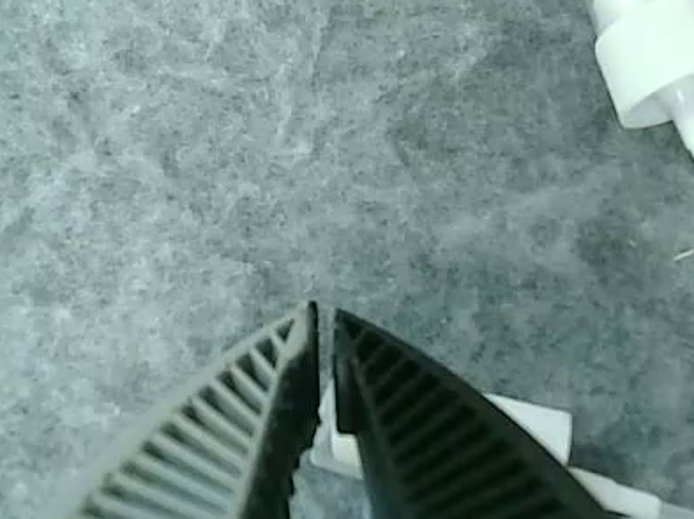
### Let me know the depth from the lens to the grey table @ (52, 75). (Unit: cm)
19.5cm.

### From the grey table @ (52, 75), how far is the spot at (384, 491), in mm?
140mm.

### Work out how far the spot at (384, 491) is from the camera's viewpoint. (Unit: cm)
10.2cm.

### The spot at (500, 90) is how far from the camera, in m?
0.185m.

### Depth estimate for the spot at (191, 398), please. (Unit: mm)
116mm.

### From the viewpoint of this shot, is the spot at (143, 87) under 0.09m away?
No.

